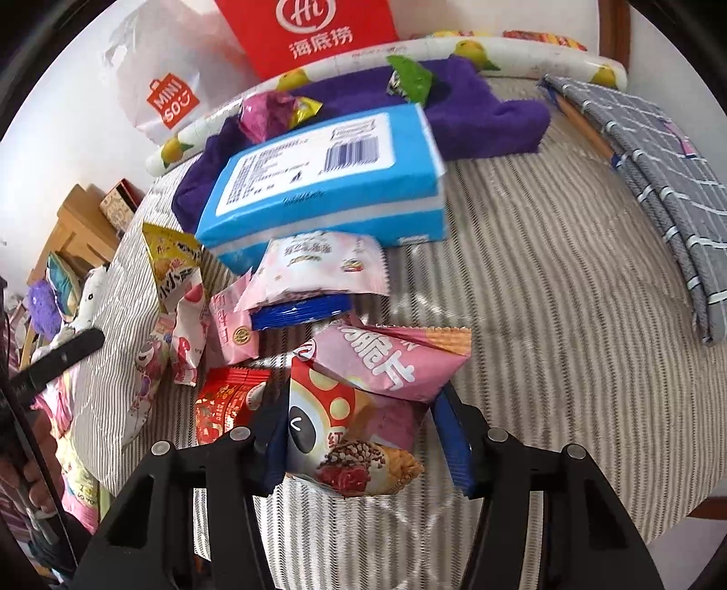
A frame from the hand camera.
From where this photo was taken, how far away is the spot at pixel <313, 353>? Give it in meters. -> 0.092 meters
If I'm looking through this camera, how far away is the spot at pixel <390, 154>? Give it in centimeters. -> 13.0 centimeters
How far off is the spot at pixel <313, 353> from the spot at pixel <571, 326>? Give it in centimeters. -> 13.7 centimeters
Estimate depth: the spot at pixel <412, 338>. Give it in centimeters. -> 9.1 centimeters
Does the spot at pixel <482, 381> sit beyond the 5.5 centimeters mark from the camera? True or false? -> true
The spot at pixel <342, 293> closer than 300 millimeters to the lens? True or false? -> true
